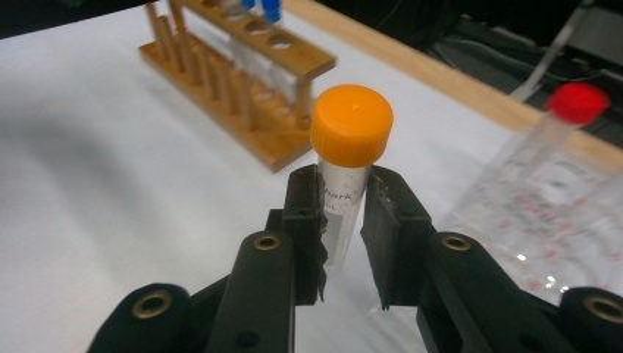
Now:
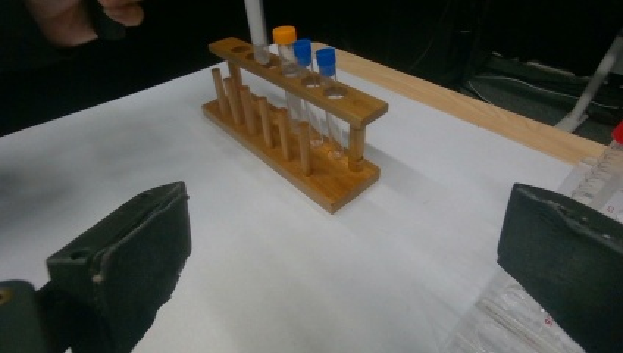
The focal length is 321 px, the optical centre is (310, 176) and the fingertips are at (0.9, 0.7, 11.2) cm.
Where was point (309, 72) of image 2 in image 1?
[253, 16]
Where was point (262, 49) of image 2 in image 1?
out of view
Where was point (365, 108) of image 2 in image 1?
[310, 60]
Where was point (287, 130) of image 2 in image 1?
[228, 80]
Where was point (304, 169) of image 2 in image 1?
[246, 125]
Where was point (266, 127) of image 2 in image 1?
[206, 76]
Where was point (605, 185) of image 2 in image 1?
[537, 154]
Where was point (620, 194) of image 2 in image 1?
[549, 164]
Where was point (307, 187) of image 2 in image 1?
[250, 145]
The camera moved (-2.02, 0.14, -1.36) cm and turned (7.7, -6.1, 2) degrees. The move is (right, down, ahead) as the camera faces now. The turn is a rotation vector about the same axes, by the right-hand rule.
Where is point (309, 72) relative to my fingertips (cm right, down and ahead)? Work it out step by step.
Match in image 1: (253, 16)
Lens distortion: small
Without the rotation = (253, 16) rotated by (-7.7, 6.1, -2) degrees = (285, 70)
Parallax in x = 285 - 309 = -24 px
Pixels from centre = 285 - 310 = -25 px
Depth = (focal length * move right - pixels from centre * move ahead) / parallax = (321 * (-2.02) - (-25) * (-1.36)) / (-24) = (-648.42 - 34) / (-24) = -682.42 / (-24) = 28.4 cm
Right of the camera = (x - centre x) * depth / focal length = (309 - 310) * 28.4 / 321 = -0.1 cm
Down from the camera = (y - centre y) * depth / focal length = (72 - 176) * 28.4 / 321 = -9.2 cm
From the fingertips = (right, down, depth) - fingertips = (-0.1, -9.2, 28.4) - (0.9, 0.7, 11.2) = (-1.0, -9.9, 17.2) cm
If I closed now, would that point be between the fingertips? no
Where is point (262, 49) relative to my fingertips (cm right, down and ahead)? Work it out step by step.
Match in image 1: out of view, so can't triangulate
Depth by eye ≈ 32.1 cm
Right of the camera = (x - centre x) * depth / focal length = (262 - 310) * 32.1 / 321 = -4.8 cm
Down from the camera = (y - centre y) * depth / focal length = (49 - 176) * 32.1 / 321 = -12.7 cm
From the fingertips = (right, down, depth) - fingertips = (-4.8, -12.7, 32.1) - (0.9, 0.7, 11.2) = (-5.7, -13.4, 20.9) cm
If I closed now, would that point be between the fingertips? no
